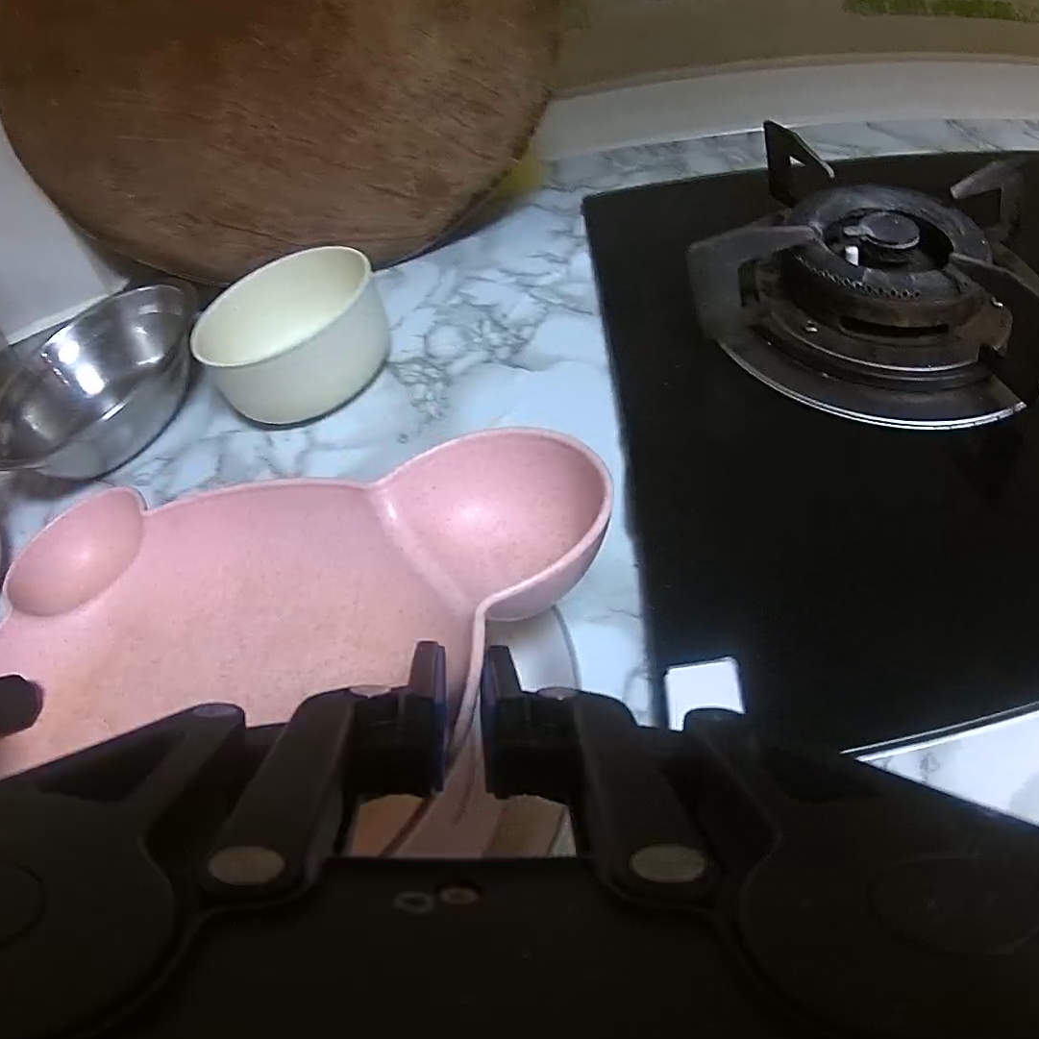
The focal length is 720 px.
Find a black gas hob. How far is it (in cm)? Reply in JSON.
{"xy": [932, 438], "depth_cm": 25.7}
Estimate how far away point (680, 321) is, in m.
0.356
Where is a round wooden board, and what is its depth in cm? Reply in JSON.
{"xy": [254, 47], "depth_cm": 36.3}
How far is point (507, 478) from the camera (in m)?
0.193
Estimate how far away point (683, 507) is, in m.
0.276
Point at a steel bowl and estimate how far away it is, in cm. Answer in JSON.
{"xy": [104, 382], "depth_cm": 48.0}
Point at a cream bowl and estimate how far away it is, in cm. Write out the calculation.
Pixel: (281, 364)
Edges: (214, 380), (379, 297)
Size in the image = √((379 - 214)² + (380 - 297)²) = 185 px
Physical size ≈ 10.0 cm
Distance from the camera = focal length × physical size / size in the image = 720 × 10.0 / 185 = 38.9 cm
